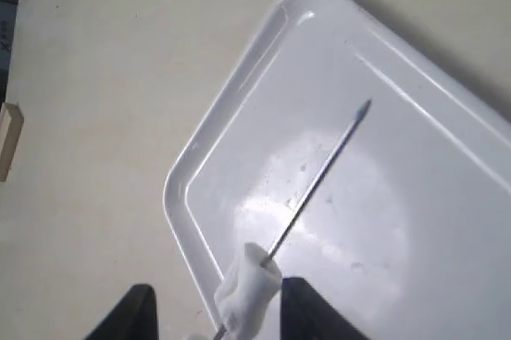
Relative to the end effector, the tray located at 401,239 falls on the right.
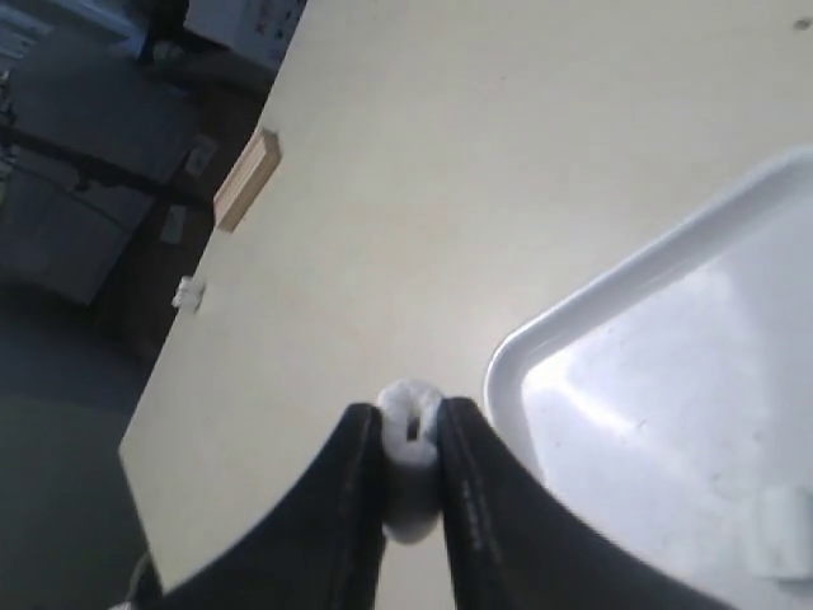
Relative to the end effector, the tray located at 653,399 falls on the right.
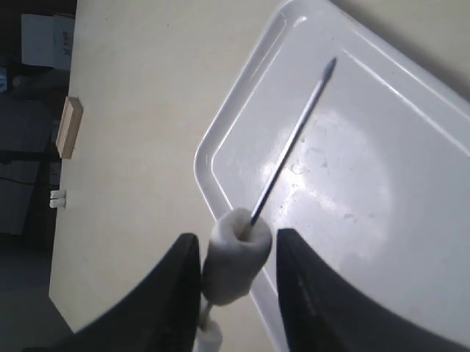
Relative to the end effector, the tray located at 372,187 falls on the right.
